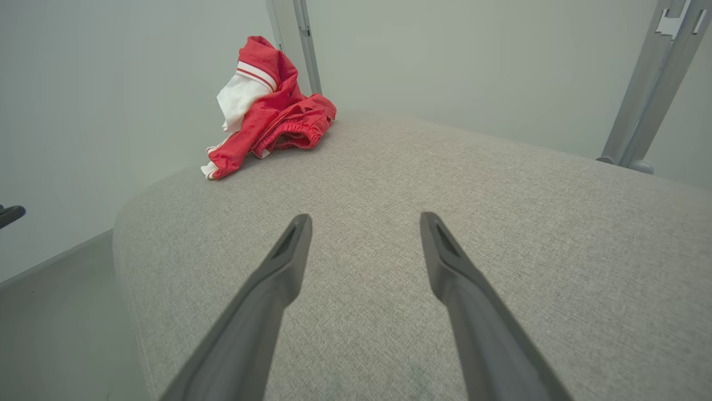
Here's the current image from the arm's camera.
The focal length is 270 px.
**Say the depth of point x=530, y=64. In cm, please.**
Roughly 57.6 cm.

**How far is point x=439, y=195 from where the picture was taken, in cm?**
The depth is 28.1 cm.

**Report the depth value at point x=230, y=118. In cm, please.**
I'd say 39.4 cm.

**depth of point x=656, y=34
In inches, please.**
It's 16.6 in away.

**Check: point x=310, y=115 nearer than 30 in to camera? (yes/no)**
Yes

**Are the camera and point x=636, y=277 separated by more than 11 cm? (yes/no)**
Yes

